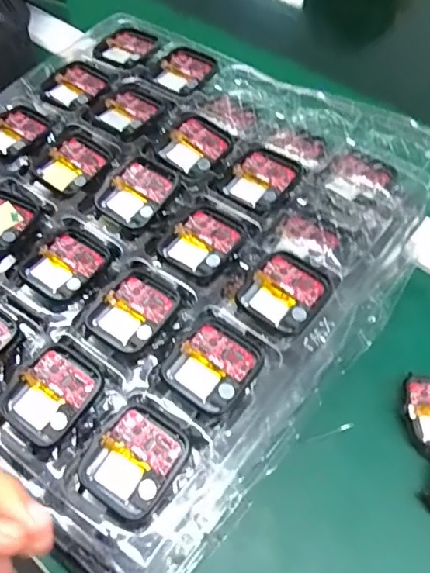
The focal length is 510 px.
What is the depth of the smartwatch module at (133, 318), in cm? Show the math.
Opposite edges: (156, 282), (109, 345)
True span ~ 4.0 cm
Span in the image = sqrt((156 - 109)**2 + (345 - 282)**2) = 79 px
Distance from the camera = focal length * true span / span in the image = 510 * 4.0 / 79 = 25.8 cm
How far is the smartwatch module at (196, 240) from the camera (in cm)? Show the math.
Opposite edges: (222, 215), (184, 273)
True span ~ 3.7 cm
Span in the image = sqrt((222 - 184)**2 + (273 - 215)**2) = 69 px
Distance from the camera = focal length * true span / span in the image = 510 * 3.7 / 69 = 27.3 cm
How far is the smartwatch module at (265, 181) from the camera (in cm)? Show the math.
Opposite edges: (279, 154), (246, 209)
True span ~ 3.7 cm
Span in the image = sqrt((279 - 246)**2 + (209 - 154)**2) = 64 px
Distance from the camera = focal length * true span / span in the image = 510 * 3.7 / 64 = 29.5 cm
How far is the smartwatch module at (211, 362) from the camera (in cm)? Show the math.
Opposite edges: (234, 336), (187, 400)
True span ~ 3.7 cm
Span in the image = sqrt((234 - 187)**2 + (400 - 336)**2) = 79 px
Distance from the camera = focal length * true span / span in the image = 510 * 3.7 / 79 = 23.9 cm
